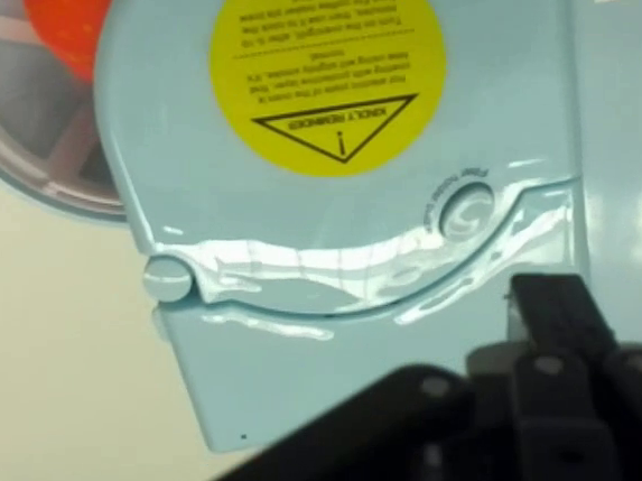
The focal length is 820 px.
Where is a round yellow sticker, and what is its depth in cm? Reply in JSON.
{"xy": [325, 55], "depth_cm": 22.6}
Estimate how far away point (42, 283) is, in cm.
47.7
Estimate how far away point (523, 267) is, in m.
0.262
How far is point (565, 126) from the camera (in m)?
0.242
